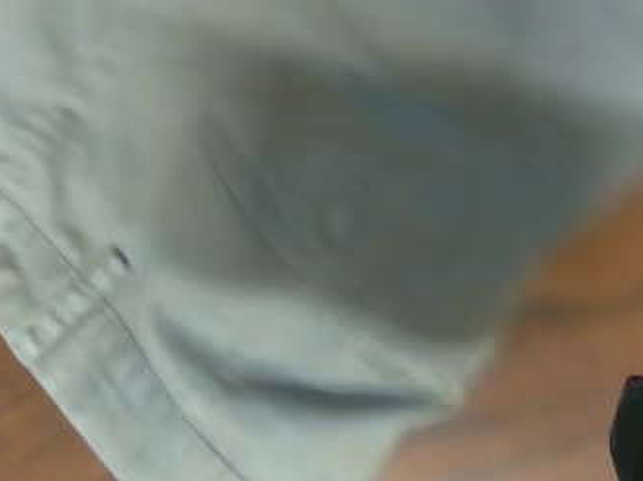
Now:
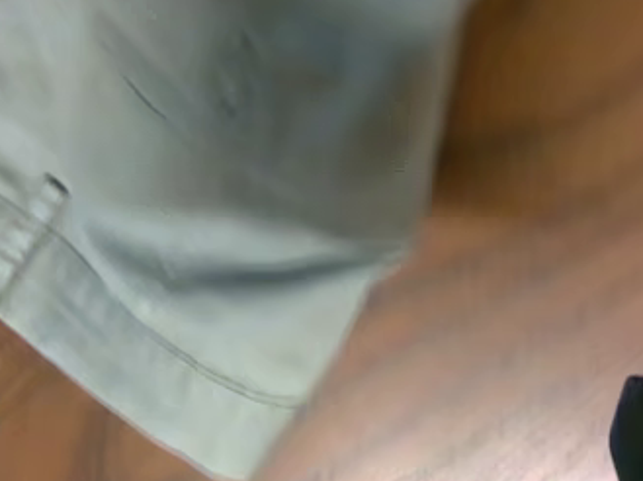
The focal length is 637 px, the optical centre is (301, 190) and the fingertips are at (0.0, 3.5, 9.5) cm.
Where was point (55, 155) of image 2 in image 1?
[129, 231]
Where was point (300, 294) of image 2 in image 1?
[348, 421]
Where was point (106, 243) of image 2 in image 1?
[166, 329]
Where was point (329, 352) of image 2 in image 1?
out of view
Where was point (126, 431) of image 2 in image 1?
out of view
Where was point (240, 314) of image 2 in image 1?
[287, 428]
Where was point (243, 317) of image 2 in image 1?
[289, 432]
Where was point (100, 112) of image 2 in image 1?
[188, 203]
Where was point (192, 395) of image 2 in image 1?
out of view
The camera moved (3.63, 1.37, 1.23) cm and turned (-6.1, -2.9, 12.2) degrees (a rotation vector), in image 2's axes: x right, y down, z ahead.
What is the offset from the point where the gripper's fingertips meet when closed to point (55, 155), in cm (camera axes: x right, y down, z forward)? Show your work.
Match in image 1: (129, 231)
Lens distortion: small
Corrected for the turn = (129, 231) rotated by (6.1, 2.9, -12.2) degrees = (169, 195)
Parallax in x = 169 − 55 = 114 px
Pixels from centre = 169 − 301 = -132 px
Depth = (focal length × move right − pixels from centre × move ahead) ÷ parallax = (637 × 3.63 − (-132) × 1.23) ÷ 114 = (2312.31 − (-162.36)) ÷ 114 = 2474.67 ÷ 114 = 21.7 cm
Right of the camera = (x − centre x) × depth ÷ focal length = (55 − 301) × 21.7 ÷ 637 = -8.4 cm
Down from the camera = (y − centre y) × depth ÷ focal length = (155 − 190) × 21.7 ÷ 637 = -1.2 cm
Offset = (right, down, depth) − fingertips = (-8.4, -1.2, 21.7) − (0.0, 3.5, 9.5) = (-8.4, -4.7, 12.2) cm
Between the fingers? no
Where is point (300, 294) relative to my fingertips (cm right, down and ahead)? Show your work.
Match in image 1: (348, 421)
Lens distortion: small
Corrected for the turn = (348, 421) rotated by (6.1, 2.9, -12.2) degrees = (418, 331)
Parallax in x = 418 − 300 = 118 px
Pixels from centre = 418 − 301 = 117 px
Depth = (focal length × move right − pixels from centre × move ahead) ÷ parallax = (637 × 3.63 − 117 × 1.23) ÷ 118 = (2312.31 − 143.91) ÷ 118 = 2168.4 ÷ 118 = 18.4 cm
Right of the camera = (x − centre x) × depth ÷ focal length = (300 − 301) × 18.4 ÷ 637 = 0.0 cm
Down from the camera = (y − centre y) × depth ÷ focal length = (294 − 190) × 18.4 ÷ 637 = 3.0 cm
Offset = (right, down, depth) − fingertips = (0.0, 3.0, 18.4) − (0.0, 3.5, 9.5) = (0.0, -0.5, 8.9) cm
Between the fingers? no
